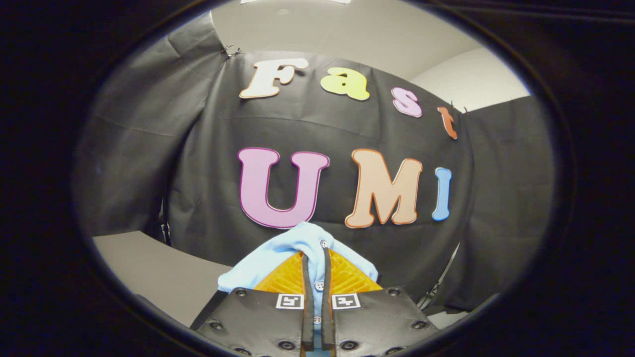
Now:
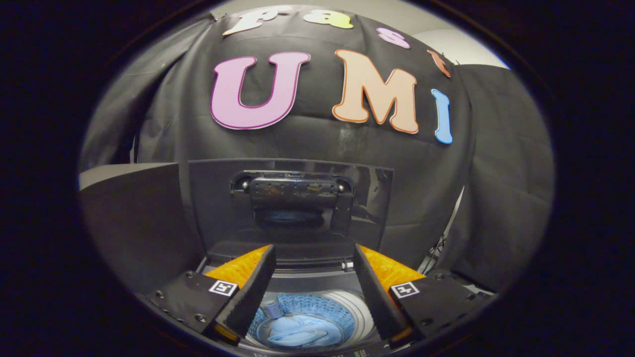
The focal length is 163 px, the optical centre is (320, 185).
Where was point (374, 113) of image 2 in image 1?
[379, 215]
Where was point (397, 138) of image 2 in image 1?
[396, 229]
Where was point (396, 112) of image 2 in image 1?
[398, 209]
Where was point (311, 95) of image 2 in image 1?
[328, 203]
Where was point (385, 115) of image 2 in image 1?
[388, 215]
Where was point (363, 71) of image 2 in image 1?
[374, 175]
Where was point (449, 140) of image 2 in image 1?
[446, 215]
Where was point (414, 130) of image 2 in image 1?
[413, 219]
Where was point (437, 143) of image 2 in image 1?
[433, 222]
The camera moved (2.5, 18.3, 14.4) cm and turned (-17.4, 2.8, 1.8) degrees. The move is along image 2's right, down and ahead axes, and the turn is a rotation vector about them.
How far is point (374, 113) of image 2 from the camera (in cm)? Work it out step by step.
In image 1: (379, 215)
Lens distortion: too large to triangulate
Estimated depth ≈ 40.8 cm
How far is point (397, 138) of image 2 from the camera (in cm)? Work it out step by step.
In image 1: (396, 229)
Lens distortion: too large to triangulate
Estimated depth ≈ 45.6 cm
